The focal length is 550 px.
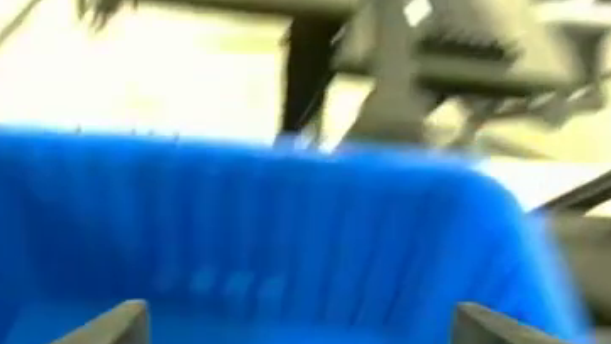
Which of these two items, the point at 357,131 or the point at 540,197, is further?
the point at 540,197

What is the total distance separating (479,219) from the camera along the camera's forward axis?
40.7cm

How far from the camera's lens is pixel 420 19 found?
868mm

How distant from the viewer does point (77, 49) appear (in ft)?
8.226

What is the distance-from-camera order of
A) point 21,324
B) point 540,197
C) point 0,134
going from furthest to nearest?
1. point 540,197
2. point 21,324
3. point 0,134

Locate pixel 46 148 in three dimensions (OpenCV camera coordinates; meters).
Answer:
(-0.192, -0.018, 0.392)

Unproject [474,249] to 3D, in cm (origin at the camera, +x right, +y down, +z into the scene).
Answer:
(12.3, 5.8, 41.2)

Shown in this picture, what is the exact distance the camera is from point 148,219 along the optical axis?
0.432 m

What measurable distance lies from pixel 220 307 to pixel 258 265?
0.068 metres

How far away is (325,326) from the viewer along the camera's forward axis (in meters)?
0.509

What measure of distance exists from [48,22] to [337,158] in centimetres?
273.0

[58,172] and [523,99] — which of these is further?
[523,99]

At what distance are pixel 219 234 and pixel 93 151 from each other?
4.66 inches

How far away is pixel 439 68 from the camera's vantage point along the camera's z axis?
818 millimetres

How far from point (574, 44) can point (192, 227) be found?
149.9 centimetres

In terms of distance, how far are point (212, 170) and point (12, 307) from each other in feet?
0.772

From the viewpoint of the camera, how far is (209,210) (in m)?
0.427

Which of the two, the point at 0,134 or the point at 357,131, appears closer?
the point at 0,134

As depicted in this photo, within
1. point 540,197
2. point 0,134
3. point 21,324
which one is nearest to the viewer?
point 0,134

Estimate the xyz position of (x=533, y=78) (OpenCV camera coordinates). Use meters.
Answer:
(0.318, -0.128, 0.821)

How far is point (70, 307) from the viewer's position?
490mm

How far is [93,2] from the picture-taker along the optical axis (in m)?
0.819

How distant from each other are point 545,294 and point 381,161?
139 mm
